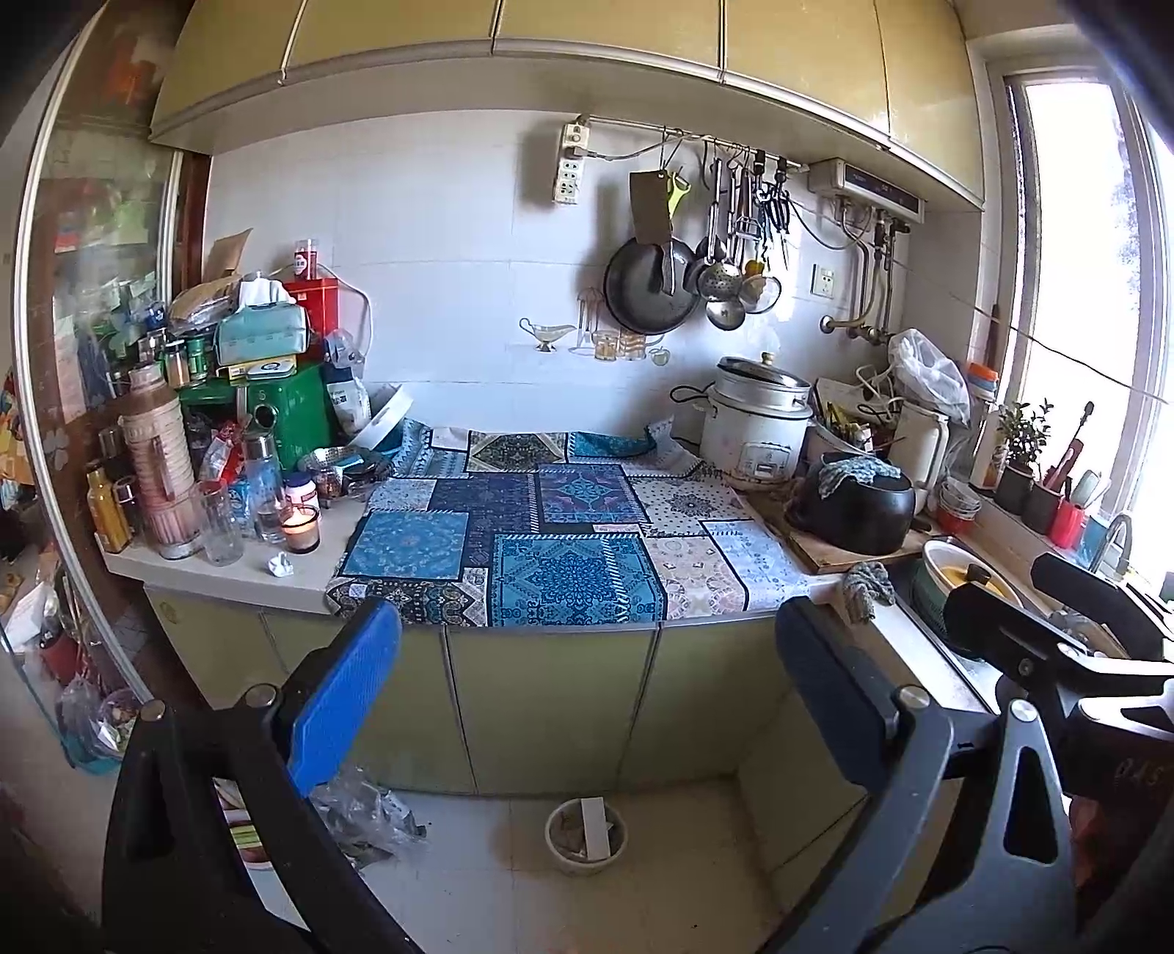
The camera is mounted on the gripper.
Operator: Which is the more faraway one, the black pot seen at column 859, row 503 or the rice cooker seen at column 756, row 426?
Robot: rice cooker
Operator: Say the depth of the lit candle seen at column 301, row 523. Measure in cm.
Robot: 61.5
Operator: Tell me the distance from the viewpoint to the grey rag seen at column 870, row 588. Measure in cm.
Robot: 63.6
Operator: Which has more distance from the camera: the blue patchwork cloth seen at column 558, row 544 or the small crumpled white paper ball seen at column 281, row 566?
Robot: blue patchwork cloth
